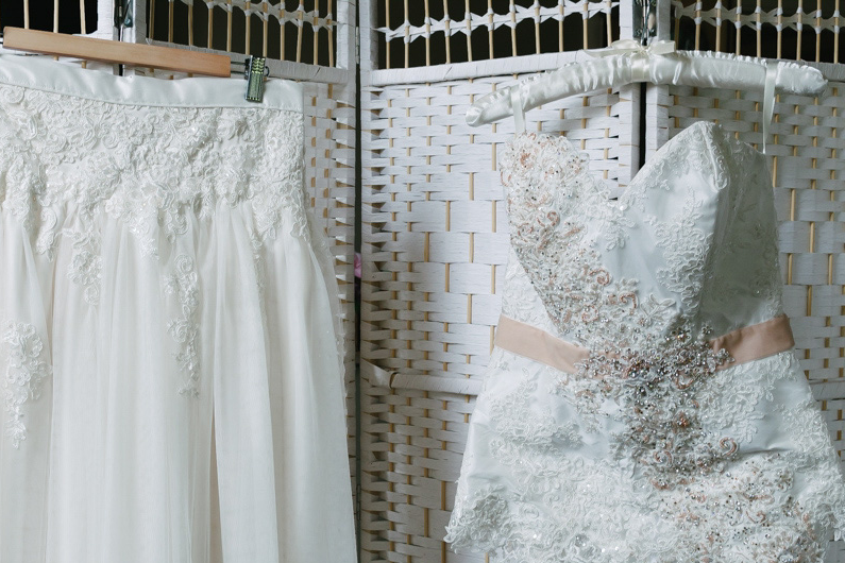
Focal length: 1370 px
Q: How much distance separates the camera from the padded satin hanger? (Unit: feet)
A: 5.0 feet
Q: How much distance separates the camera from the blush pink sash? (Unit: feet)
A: 5.0 feet
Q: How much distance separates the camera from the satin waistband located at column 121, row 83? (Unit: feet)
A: 4.8 feet
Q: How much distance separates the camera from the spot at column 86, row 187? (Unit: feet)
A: 4.7 feet
